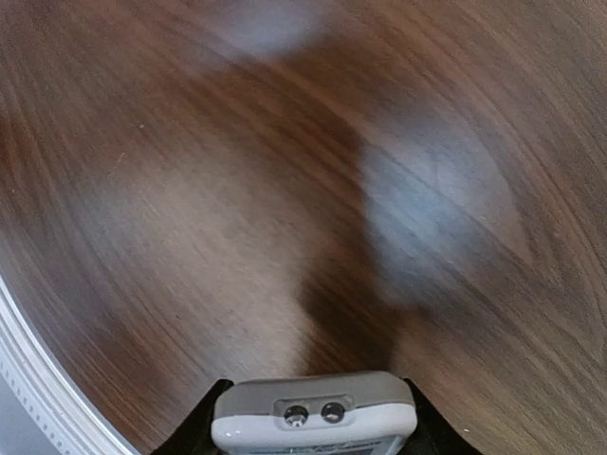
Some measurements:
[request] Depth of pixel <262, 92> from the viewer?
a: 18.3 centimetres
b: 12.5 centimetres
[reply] b
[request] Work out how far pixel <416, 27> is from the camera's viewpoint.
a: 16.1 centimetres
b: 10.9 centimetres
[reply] b
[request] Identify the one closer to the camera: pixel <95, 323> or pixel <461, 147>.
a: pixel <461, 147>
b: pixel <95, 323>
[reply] a
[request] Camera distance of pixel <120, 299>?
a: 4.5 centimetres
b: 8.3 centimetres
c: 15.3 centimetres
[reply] c
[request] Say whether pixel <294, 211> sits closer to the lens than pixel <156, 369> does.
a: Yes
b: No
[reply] a
